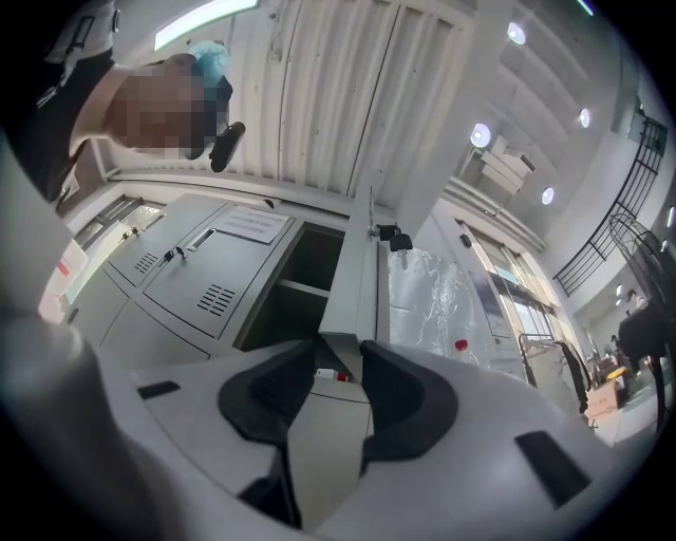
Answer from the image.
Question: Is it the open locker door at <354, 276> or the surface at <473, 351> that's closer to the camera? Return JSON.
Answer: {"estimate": "open locker door at <354, 276>"}

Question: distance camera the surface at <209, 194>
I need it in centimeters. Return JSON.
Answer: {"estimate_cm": 138.4}

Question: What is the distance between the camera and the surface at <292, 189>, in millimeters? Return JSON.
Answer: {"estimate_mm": 1426}

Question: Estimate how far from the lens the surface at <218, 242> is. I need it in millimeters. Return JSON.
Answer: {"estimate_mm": 393}

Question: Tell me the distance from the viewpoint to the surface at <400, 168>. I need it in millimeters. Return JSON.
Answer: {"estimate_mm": 1247}

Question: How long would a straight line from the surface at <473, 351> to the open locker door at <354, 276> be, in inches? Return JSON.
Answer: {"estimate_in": 23.4}

